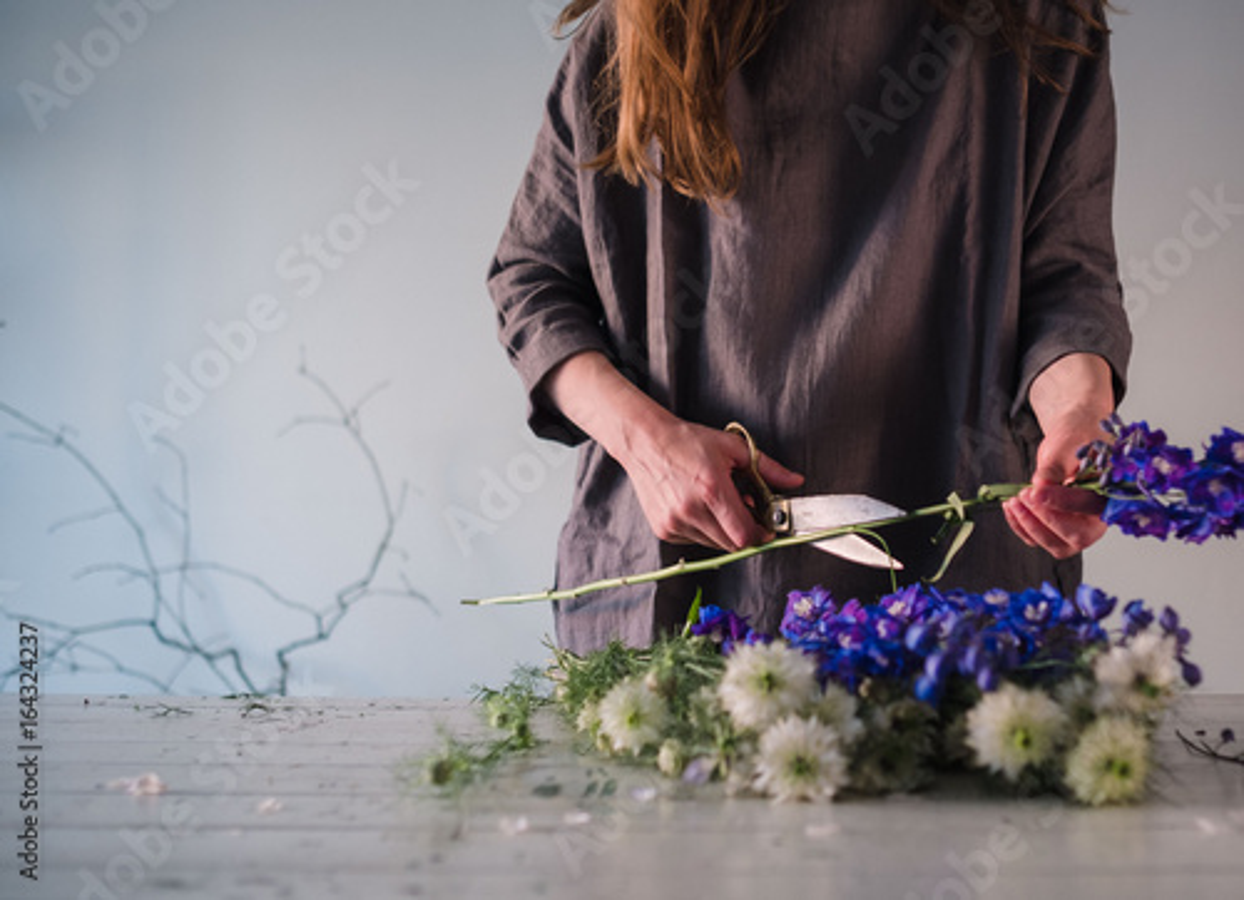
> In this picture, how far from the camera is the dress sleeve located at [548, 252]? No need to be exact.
I'd say 152cm.
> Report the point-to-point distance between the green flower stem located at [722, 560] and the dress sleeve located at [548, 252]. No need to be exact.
Around 44cm.
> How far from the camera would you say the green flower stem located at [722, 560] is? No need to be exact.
That's 119cm.
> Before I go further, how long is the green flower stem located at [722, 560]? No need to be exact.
It's 38cm long.
